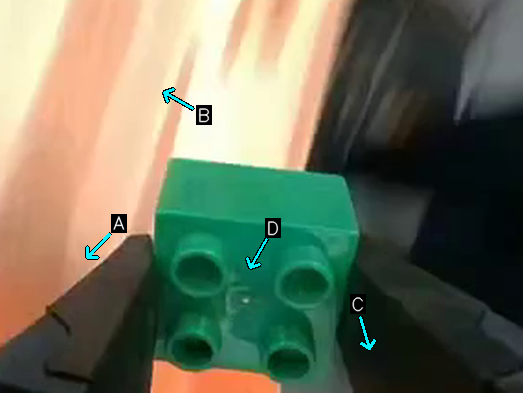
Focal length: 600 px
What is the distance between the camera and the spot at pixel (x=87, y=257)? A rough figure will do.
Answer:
Roughly 37 cm from the viewpoint.
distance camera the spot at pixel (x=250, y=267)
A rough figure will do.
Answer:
It's 10 cm away.
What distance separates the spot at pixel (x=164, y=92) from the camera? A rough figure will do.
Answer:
I'd estimate 41 cm.
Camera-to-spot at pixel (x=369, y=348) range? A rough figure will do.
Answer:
9 cm from the camera.
